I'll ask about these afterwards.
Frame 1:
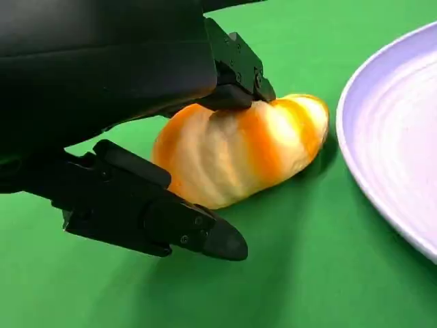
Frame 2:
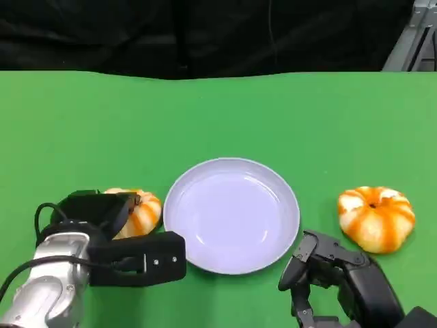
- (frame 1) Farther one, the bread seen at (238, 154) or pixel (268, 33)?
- Pixel (268, 33).
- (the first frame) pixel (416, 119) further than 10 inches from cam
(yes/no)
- No.
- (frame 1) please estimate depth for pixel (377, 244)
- 4.5 inches.
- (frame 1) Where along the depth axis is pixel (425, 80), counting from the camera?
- 6.5 inches.
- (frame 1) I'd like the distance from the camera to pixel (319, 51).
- 9.8 inches.
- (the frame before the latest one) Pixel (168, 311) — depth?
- 5.0 inches.
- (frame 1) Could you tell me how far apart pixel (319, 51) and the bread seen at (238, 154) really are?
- 6.8 inches.
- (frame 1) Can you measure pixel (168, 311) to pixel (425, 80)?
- 7.8 inches.
